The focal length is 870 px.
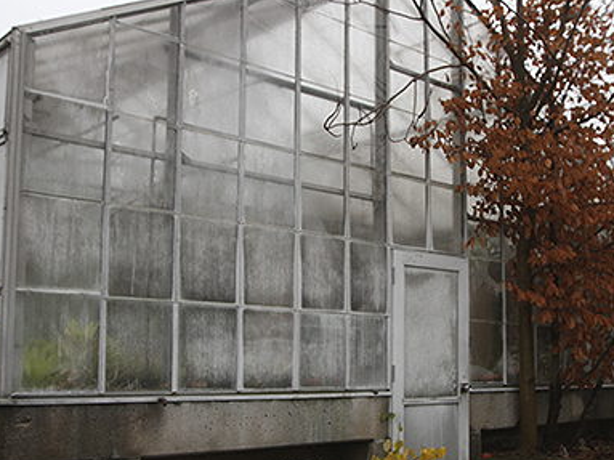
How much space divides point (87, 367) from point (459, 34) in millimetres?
6110

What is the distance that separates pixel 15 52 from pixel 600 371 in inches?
331

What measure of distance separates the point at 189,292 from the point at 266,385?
48.4 inches

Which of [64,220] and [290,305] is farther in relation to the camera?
[290,305]

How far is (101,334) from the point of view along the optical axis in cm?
705

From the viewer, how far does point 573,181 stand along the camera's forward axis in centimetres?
995

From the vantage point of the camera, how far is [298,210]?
8.73 m

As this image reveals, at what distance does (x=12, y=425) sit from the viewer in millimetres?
6559

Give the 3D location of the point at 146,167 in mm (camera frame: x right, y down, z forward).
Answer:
(-1388, -542, 7547)

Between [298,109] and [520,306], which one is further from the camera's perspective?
[520,306]

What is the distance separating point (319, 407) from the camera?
8613 mm

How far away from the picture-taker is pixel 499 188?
1028cm

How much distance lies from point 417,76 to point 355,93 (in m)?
1.12

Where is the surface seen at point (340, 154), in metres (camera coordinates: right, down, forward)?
(0.36, -0.80, 9.27)

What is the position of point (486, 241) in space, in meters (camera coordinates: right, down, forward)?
(2.28, 0.14, 11.07)

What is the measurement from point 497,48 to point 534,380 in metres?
4.13

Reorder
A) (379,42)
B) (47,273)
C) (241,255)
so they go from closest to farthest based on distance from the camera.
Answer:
(47,273), (241,255), (379,42)

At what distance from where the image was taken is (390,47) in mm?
10217

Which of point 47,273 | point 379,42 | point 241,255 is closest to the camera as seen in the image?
point 47,273

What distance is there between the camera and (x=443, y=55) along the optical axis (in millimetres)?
10988

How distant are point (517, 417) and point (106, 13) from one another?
7134 millimetres

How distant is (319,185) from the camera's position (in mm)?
8991

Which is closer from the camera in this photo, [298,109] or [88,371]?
[88,371]
